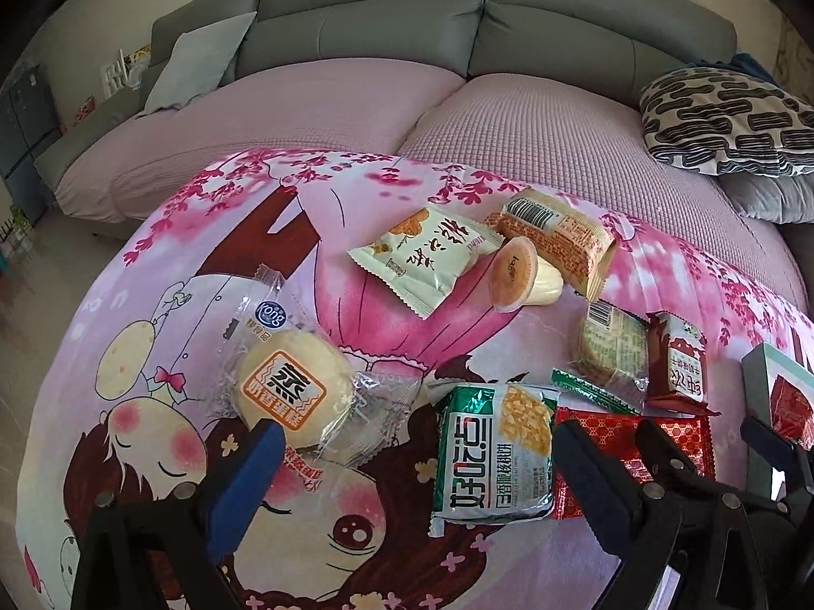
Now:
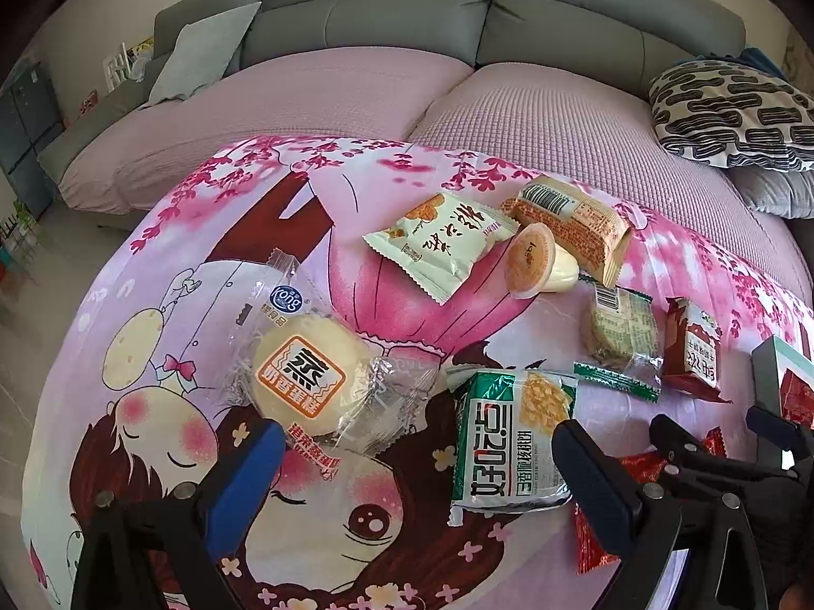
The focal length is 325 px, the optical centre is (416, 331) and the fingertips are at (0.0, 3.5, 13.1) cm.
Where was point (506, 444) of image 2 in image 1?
[486, 457]
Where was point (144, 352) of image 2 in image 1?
[136, 363]
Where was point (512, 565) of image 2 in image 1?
[495, 576]
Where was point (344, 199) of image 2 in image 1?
[331, 214]
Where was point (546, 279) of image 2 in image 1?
[528, 293]
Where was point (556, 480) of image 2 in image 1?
[537, 492]
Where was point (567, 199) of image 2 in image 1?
[552, 213]
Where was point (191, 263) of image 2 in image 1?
[182, 276]
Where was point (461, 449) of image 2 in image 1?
[441, 462]
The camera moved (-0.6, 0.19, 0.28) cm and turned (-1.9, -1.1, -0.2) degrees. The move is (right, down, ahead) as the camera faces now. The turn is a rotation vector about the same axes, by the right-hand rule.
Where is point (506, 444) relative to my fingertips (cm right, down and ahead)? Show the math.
Same point in image 1: (486, 457)
Lens distortion: too large to triangulate
Depth by eye ≈ 12.8 cm
Right of the camera ≈ 3.8 cm
Down from the camera ≈ 4.8 cm
Offset = (right, down, depth) - fingertips = (3.8, 4.8, 12.8) - (0.0, 3.5, 13.1) = (3.8, 1.3, -0.3) cm
Between the fingers? maybe
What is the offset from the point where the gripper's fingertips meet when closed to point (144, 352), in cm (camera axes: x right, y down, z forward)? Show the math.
Same point in image 1: (136, 363)
Lens distortion: too large to triangulate
Depth by eye ≈ 16.0 cm
Right of the camera ≈ -18.2 cm
Down from the camera ≈ 1.4 cm
Offset = (right, down, depth) - fingertips = (-18.2, 1.4, 16.0) - (0.0, 3.5, 13.1) = (-18.2, -2.1, 2.9) cm
Between the fingers? no
